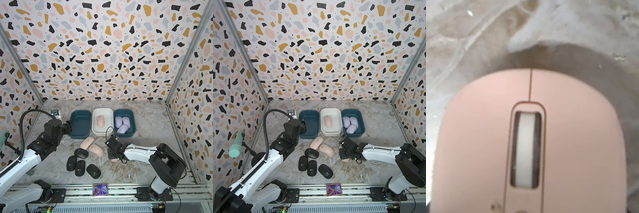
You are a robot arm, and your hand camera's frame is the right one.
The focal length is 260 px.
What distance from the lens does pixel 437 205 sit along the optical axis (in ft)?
0.245

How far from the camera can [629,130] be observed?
0.328 ft

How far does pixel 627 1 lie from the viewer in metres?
0.092

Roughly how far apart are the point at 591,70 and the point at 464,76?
0.049 metres

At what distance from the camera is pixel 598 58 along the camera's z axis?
0.316 feet

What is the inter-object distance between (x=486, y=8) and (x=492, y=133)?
0.153 feet

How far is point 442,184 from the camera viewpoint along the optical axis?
0.075 metres

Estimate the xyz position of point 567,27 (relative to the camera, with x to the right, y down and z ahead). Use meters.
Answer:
(0.013, -0.028, 0.095)

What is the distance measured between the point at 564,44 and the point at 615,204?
5.1 cm

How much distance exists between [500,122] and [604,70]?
0.145 ft

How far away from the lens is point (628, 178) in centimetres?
10.3

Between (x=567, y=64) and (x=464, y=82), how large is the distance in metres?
0.040

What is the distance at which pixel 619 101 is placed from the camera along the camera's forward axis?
0.099 m

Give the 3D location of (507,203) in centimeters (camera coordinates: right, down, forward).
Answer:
(-0.7, 2.3, 7.4)

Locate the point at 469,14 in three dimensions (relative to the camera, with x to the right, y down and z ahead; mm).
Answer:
(-24, -34, 97)

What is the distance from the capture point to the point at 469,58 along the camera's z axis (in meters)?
0.100

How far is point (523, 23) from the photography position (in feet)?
0.315
